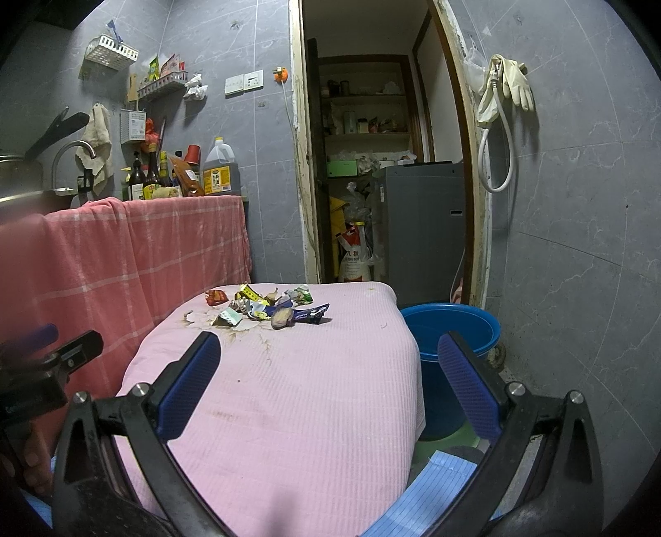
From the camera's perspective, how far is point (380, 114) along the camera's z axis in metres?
1.97

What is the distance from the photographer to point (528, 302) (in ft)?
2.34

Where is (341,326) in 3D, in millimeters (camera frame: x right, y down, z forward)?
(24, 98, 378)

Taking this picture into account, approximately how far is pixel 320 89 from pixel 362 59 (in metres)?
0.62

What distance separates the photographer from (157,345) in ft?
1.09

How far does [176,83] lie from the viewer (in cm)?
76.5

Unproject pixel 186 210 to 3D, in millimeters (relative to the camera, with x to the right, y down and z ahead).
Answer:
(-342, -128, 550)

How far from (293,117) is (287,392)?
3.072ft

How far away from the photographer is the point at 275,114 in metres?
0.86

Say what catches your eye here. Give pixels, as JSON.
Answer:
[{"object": "blue bucket", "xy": [452, 326]}, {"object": "doorway", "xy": [372, 165]}]

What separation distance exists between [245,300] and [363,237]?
152.9 cm

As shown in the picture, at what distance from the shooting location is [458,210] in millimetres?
1243

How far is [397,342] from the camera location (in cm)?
32.8

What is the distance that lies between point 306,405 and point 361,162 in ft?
6.79

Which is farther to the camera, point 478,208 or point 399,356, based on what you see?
point 478,208

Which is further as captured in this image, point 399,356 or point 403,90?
point 403,90

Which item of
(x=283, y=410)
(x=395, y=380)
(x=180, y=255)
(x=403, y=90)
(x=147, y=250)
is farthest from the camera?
(x=403, y=90)

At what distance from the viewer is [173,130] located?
0.90 meters
